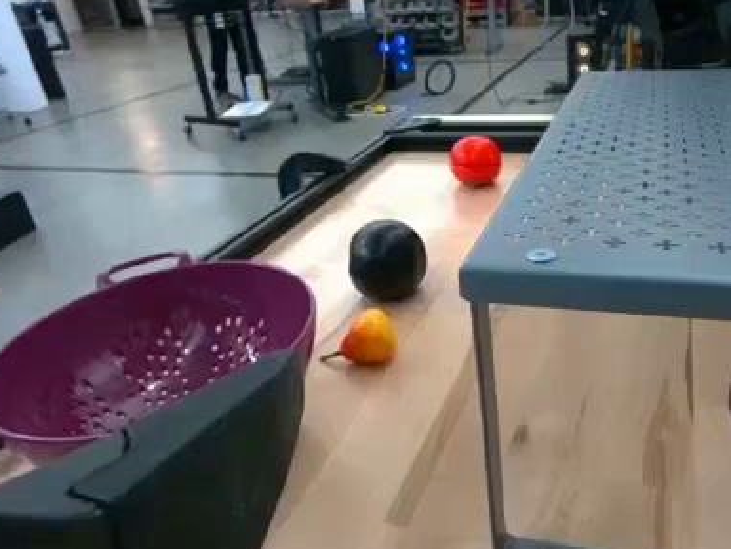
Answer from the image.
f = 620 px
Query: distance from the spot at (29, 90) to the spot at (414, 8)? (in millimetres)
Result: Around 2477 millimetres, point to point.
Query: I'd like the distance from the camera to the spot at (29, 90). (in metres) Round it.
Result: 4.22 metres, roughly.
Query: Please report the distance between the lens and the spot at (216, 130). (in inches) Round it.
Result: 137 inches, roughly.
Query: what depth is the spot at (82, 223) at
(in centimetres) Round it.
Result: The camera is 275 centimetres from the spot at (82, 223).
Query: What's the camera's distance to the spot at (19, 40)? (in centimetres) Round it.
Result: Roughly 410 centimetres.
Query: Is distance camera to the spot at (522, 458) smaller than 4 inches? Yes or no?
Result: No.
